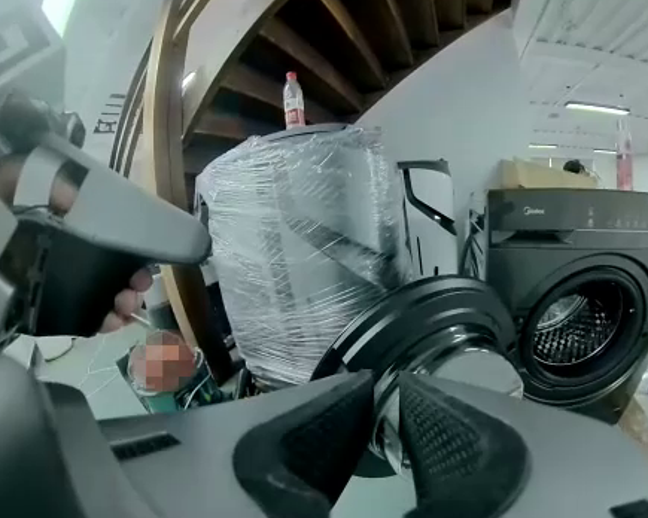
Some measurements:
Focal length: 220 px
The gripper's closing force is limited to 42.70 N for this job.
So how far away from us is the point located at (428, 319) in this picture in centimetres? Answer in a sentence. It's 29.6 cm away.
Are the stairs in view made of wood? Yes, the stairs look wooden.
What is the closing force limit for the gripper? 42.70 N
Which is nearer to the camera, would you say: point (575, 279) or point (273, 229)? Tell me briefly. Point (575, 279), by the look of it.
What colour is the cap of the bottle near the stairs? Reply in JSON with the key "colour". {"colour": "red"}
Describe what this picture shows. A gripper with two black textured fingers is in front of a washing machine, a bulky item wrapped in clear plastic film and a wooden staircase.
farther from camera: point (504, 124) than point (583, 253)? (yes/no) Yes.
